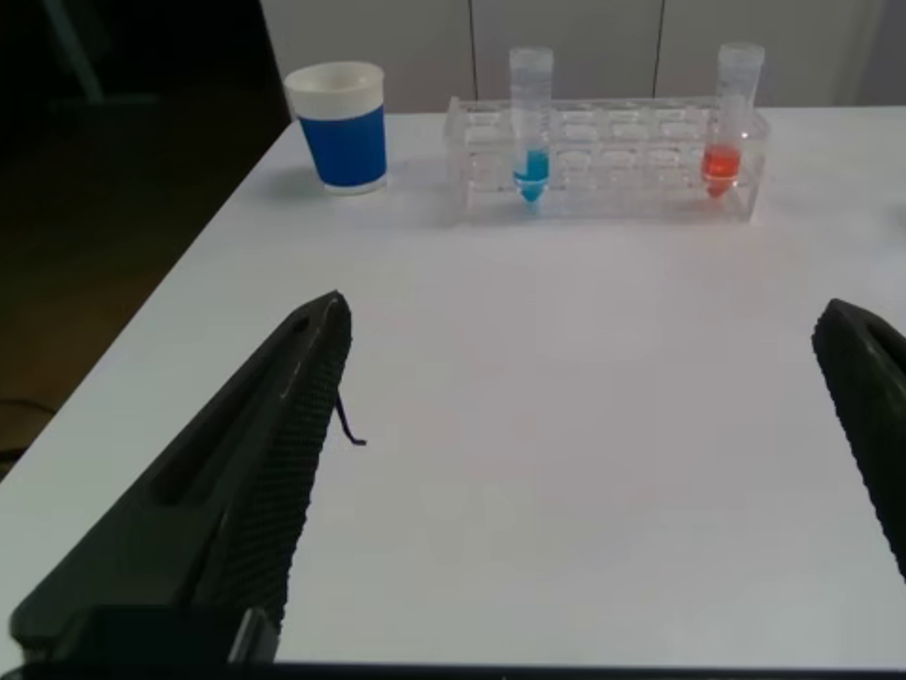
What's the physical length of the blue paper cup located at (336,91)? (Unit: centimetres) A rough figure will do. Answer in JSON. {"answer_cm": 11}
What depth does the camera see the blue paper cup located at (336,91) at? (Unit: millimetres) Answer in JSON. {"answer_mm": 460}
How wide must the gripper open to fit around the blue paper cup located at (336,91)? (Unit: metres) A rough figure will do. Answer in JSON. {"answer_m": 0.06}
